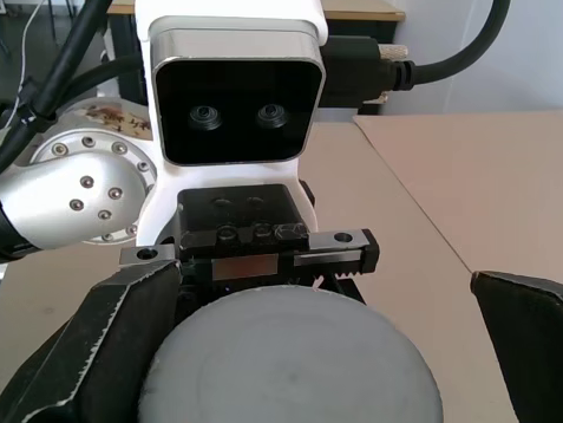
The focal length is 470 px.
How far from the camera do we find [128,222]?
0.716 feet

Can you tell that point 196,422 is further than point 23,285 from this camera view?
No

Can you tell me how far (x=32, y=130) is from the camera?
0.154 metres

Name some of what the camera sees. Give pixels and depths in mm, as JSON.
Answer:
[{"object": "lid", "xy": [290, 395], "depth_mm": 70}]

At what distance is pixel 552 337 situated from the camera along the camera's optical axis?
0.073 metres

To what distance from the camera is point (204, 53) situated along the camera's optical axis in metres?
0.105

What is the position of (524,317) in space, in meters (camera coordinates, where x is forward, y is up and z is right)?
(0.081, -0.019, 0.044)

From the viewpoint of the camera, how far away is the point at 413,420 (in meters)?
0.068

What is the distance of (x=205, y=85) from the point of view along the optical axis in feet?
0.368

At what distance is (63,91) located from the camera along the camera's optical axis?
141mm

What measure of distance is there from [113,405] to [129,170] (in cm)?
15.5

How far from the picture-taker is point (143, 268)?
88mm

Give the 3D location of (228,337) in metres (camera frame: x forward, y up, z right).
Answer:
(0.078, -0.021, -0.009)

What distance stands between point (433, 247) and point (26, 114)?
0.378 m

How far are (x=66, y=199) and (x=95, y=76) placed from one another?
0.235 feet

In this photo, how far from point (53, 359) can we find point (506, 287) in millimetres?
78

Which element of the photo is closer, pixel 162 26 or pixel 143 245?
pixel 162 26

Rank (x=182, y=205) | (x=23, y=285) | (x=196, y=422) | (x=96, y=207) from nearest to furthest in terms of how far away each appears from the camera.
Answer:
(x=196, y=422), (x=182, y=205), (x=96, y=207), (x=23, y=285)
